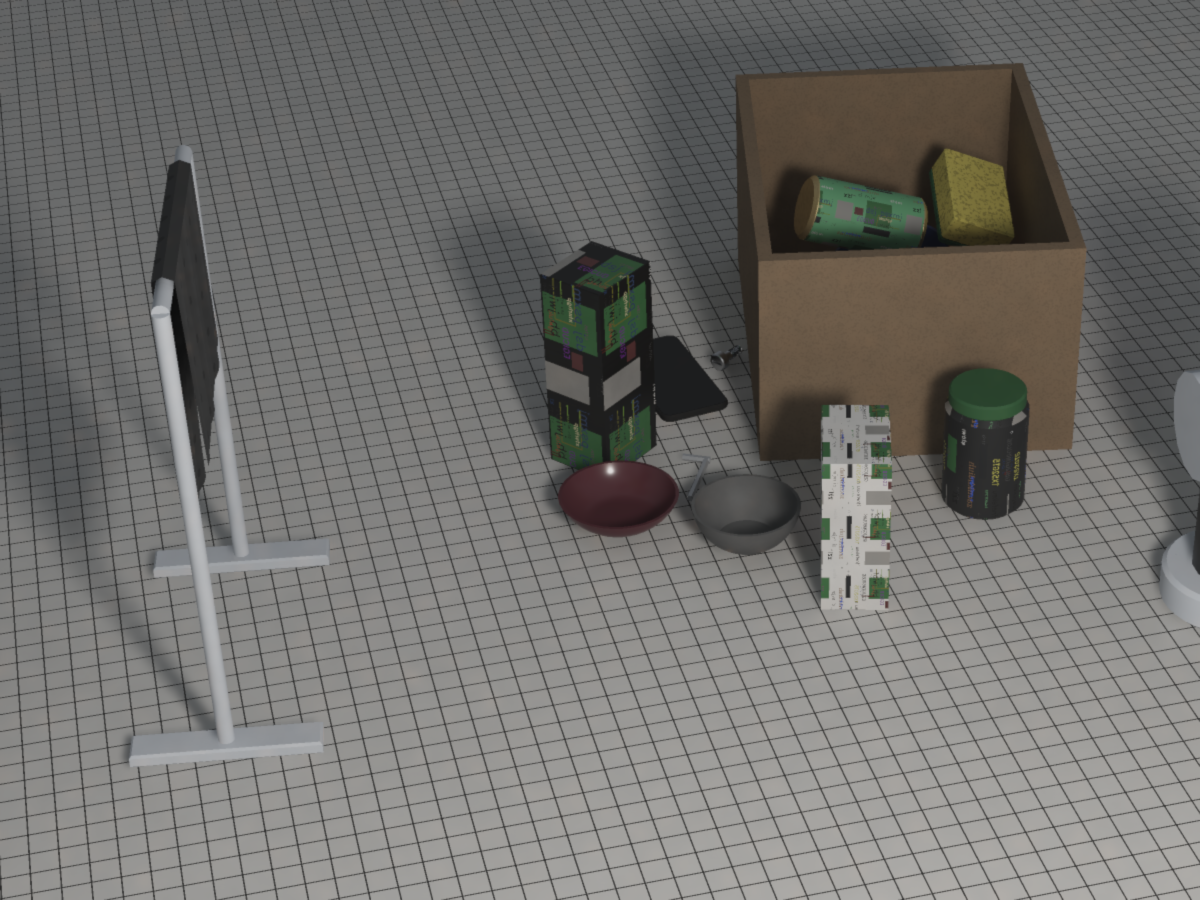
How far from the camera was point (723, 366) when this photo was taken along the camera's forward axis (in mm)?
2614

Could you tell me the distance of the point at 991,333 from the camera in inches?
94.72

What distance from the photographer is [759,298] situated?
2383mm

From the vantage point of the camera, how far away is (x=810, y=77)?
2.684 meters

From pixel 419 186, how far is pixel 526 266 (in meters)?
0.237

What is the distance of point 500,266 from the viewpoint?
111.17 inches

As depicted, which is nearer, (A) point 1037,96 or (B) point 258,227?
(B) point 258,227

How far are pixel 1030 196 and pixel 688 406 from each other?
40.6 centimetres

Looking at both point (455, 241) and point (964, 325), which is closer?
point (964, 325)

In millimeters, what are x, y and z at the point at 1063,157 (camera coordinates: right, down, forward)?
(537, -339, 2985)

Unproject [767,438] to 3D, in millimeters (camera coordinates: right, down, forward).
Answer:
(160, -11, 2468)

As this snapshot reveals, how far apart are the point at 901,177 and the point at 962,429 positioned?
19.49 inches

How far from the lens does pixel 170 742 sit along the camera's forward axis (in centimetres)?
214.5

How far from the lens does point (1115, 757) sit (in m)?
2.099

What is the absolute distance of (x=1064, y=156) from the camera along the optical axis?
2.987 metres

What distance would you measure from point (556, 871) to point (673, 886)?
0.093 meters

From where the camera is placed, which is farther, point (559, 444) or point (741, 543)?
point (559, 444)

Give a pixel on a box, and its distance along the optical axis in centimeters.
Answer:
[599, 356], 238.7 centimeters
